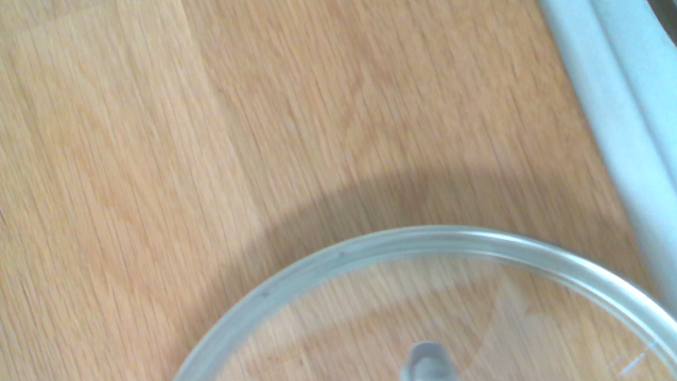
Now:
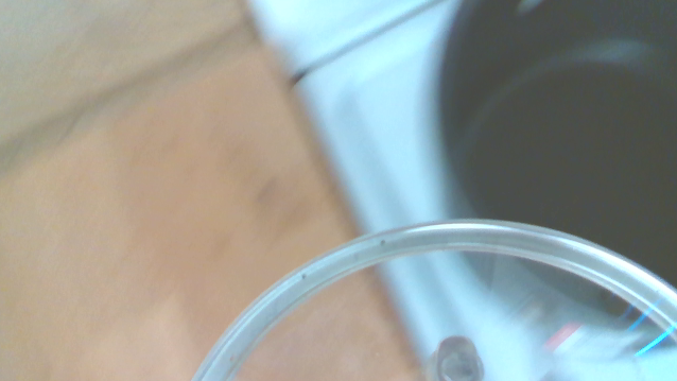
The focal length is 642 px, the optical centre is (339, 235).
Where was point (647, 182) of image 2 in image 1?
out of view
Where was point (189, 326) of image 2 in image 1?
[211, 15]
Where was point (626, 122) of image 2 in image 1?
out of view
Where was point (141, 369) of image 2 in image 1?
[123, 75]
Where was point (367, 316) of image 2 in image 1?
[514, 40]
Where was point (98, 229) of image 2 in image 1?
out of view
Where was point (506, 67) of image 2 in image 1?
out of view
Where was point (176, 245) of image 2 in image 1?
out of view
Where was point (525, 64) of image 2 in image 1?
out of view
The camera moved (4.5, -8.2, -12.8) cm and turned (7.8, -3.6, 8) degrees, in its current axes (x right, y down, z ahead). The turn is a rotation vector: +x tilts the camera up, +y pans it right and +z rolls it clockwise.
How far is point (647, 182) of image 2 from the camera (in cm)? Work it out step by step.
In image 1: out of view, so can't triangulate
Estimated depth ≈ 32.8 cm
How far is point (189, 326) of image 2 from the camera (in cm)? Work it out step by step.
In image 1: (211, 15)
Lens distortion: small
Without the rotation = (211, 15) rotated by (-7.8, 3.6, -8) degrees = (234, 127)
Parallax in y = 127 - 326 = -199 px
Pixels from centre = 127 - 235 = -108 px
Depth = (focal length × move down - pixels from centre × move ahead) / parallax = (642 × (-8.2) - (-108) × (-12.8)) / (-199) = (-5264.4 - 1382.4) / (-199) = -6646.8 / (-199) = 33.4 cm
